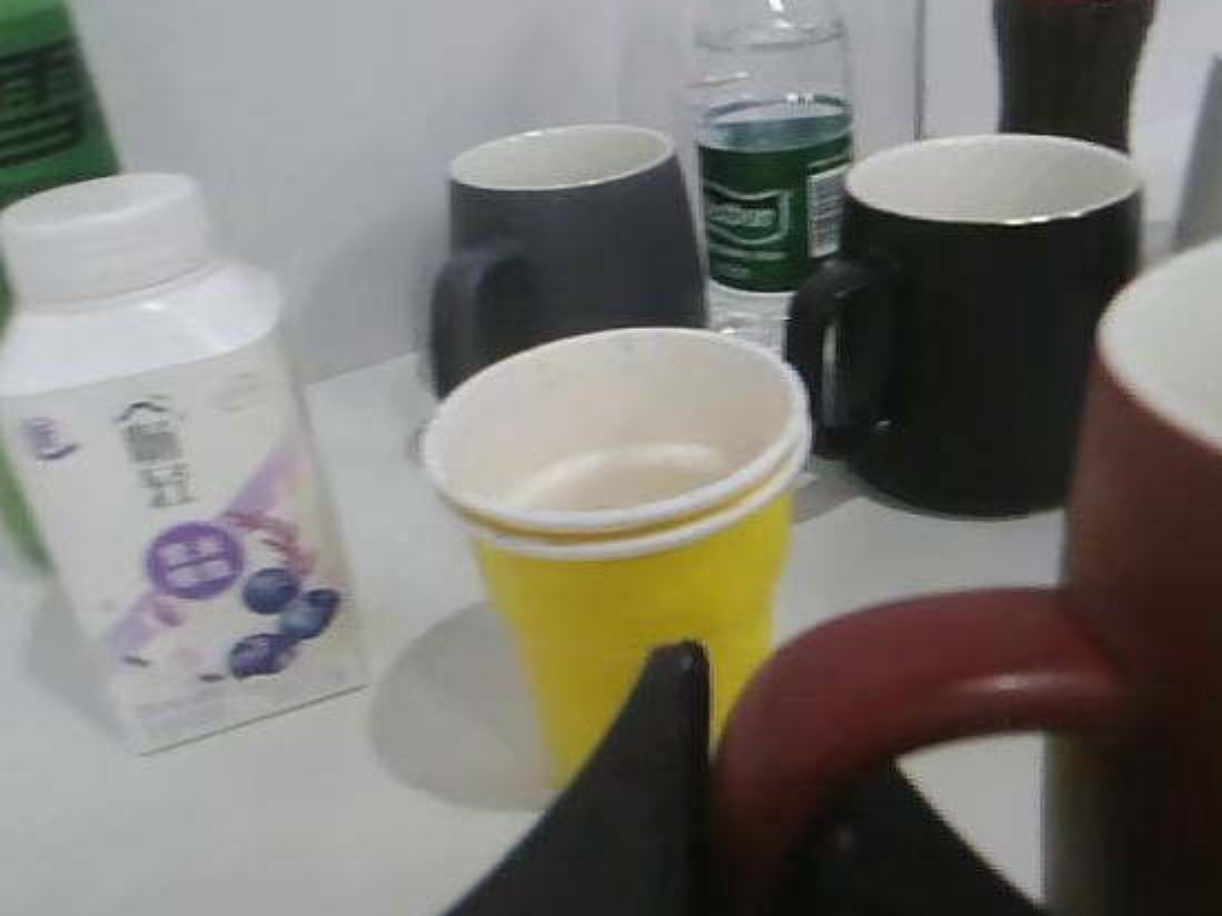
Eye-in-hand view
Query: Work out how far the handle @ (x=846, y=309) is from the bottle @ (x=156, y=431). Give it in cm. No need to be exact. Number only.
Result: 17
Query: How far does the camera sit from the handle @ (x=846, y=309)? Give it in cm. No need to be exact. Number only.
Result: 30
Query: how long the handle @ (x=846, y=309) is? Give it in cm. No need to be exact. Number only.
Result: 5
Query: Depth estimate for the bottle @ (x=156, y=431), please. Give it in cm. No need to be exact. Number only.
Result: 22
